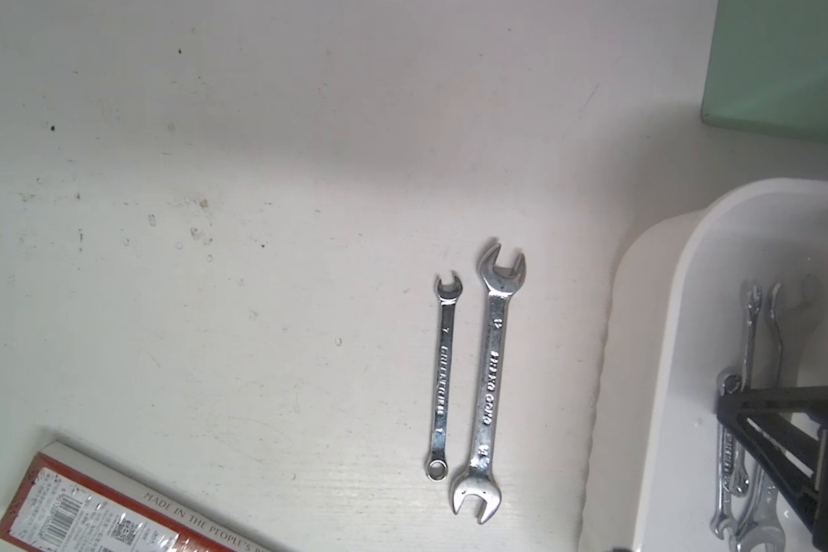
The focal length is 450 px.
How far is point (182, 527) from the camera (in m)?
0.236
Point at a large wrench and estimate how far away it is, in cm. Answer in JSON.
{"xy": [473, 482], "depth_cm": 26.1}
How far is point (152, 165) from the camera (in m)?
0.229
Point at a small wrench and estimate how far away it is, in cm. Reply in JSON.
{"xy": [447, 294], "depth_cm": 24.9}
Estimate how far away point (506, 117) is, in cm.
24.3
